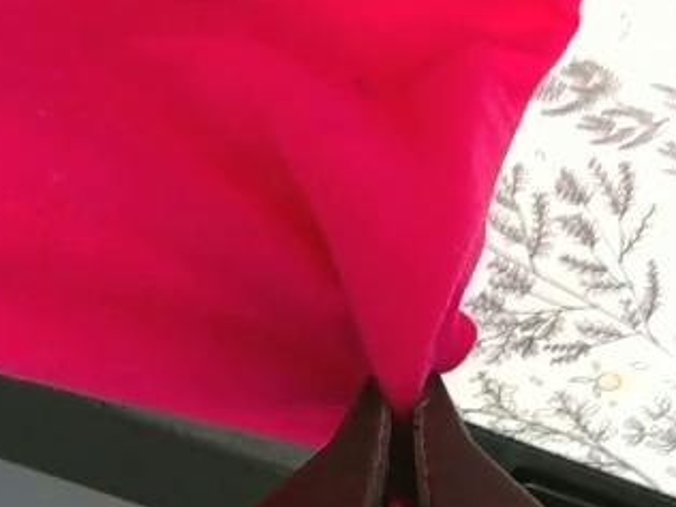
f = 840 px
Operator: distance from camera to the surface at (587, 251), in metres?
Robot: It's 0.29 m away.
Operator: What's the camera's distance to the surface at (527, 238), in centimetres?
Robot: Estimated at 29 cm.
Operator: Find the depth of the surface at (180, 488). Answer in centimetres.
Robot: Maybe 40 cm.
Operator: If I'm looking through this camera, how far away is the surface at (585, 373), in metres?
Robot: I'd say 0.32 m.
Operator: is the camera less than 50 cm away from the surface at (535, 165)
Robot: Yes
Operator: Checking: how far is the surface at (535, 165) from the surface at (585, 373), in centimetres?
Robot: 9 cm or so.
